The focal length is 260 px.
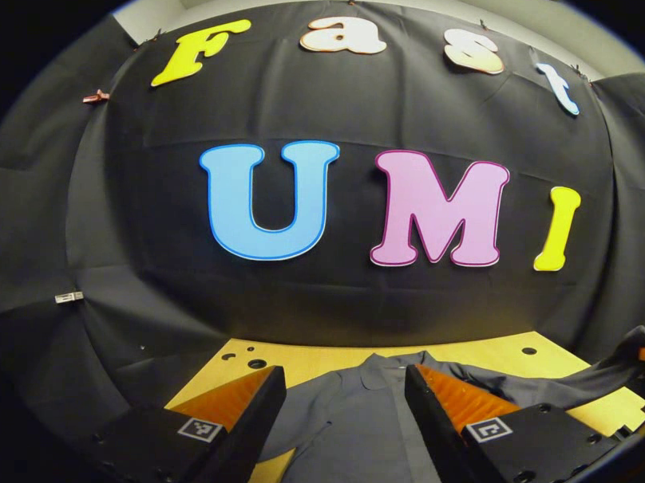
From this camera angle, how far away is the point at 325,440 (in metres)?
0.323

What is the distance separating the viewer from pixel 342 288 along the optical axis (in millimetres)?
637

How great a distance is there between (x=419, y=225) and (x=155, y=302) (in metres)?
0.790

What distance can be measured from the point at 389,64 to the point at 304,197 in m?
0.471

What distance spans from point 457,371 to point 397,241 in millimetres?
414

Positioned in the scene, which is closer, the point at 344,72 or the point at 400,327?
the point at 344,72

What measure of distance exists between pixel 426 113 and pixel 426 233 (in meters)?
0.343

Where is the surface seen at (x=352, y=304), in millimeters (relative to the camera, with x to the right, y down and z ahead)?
(77, 190, 650)

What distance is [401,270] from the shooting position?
2.009ft

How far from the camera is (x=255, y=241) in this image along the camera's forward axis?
601mm

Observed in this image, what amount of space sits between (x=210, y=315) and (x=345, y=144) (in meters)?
0.658

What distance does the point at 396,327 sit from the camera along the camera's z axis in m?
0.665

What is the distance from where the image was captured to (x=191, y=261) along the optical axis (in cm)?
62.7

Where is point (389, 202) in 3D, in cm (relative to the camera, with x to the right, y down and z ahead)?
(15.1, -10.4, 56.5)

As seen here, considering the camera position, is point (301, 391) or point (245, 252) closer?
point (301, 391)

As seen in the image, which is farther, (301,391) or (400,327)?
(400,327)

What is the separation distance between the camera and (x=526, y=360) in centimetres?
48.9

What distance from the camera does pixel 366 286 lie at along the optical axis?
63.1 cm

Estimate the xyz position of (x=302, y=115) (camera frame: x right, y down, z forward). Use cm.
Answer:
(-5.4, -33.9, 53.5)

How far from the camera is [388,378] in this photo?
0.525 metres

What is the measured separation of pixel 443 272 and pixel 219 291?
1.999 ft
